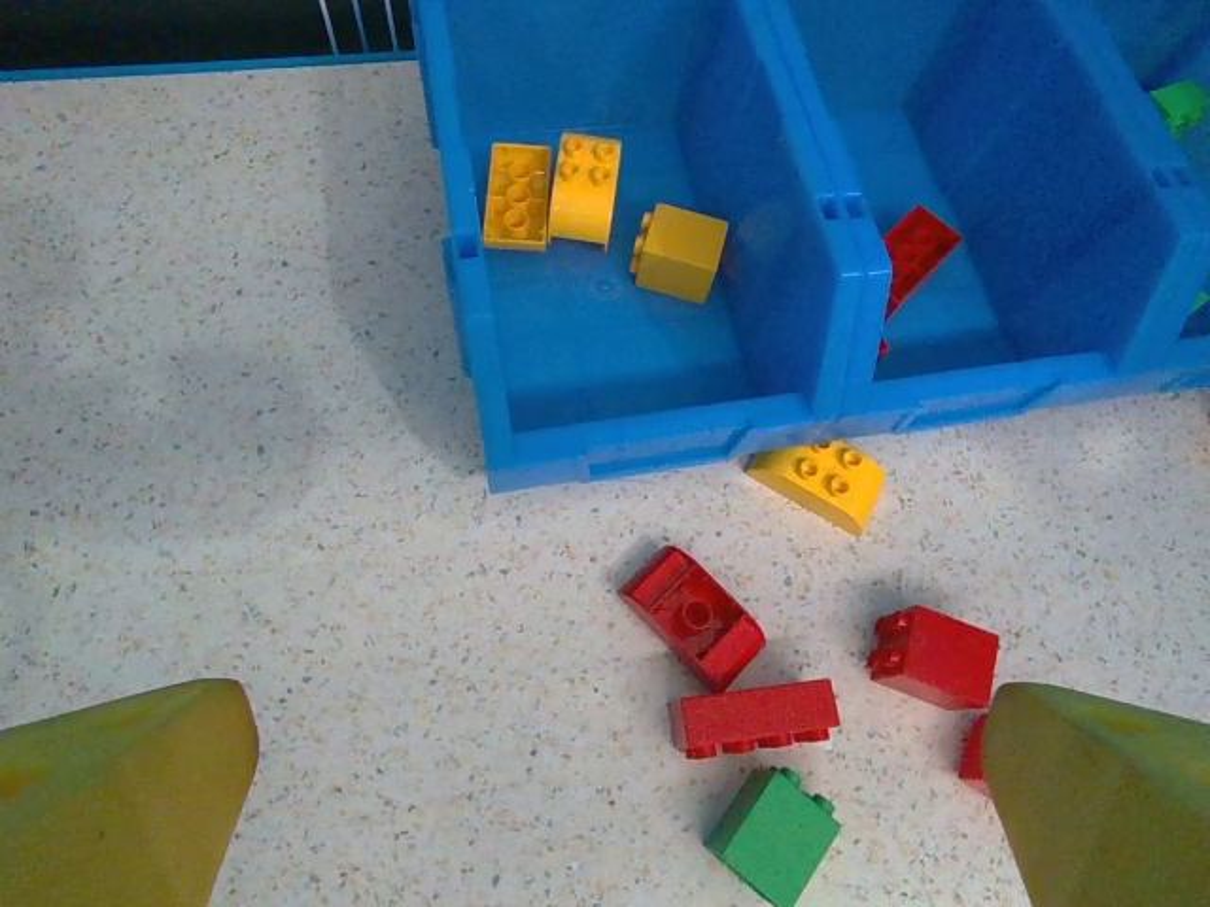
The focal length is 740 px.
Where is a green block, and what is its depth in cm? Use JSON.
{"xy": [772, 832], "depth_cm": 27.8}
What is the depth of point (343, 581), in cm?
32.8
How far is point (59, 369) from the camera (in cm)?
35.2
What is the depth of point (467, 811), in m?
0.299
